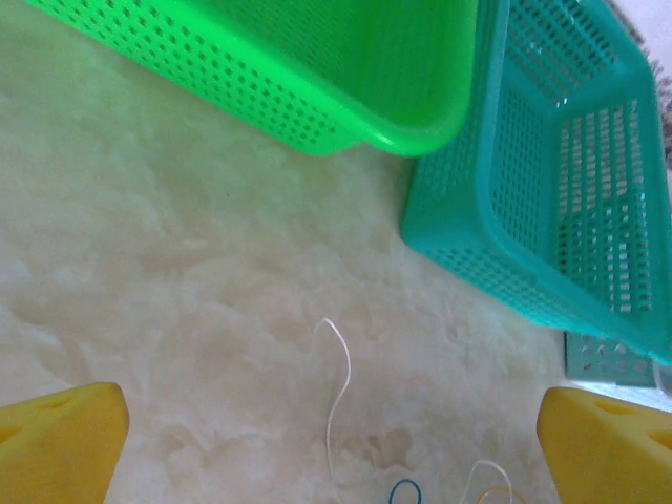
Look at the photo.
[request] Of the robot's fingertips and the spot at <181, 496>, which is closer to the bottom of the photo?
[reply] The spot at <181, 496> is closer to the bottom edge than the robot's fingertips.
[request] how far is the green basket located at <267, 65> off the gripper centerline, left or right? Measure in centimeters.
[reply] The lateral move that lines the hand up with the green basket located at <267, 65> is 2.9 centimeters left.
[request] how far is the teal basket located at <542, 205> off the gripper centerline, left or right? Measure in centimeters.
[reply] The lateral move that lines the hand up with the teal basket located at <542, 205> is 23.3 centimeters right.
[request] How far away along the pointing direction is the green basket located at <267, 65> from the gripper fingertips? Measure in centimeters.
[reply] The gripper's remaining advance to be level with the green basket located at <267, 65> is 12.7 centimeters.
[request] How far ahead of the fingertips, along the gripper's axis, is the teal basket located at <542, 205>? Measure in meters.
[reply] In the gripper's forward direction, the gap from the tips to the teal basket located at <542, 205> measures 0.366 meters.
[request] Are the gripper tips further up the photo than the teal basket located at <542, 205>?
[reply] No.
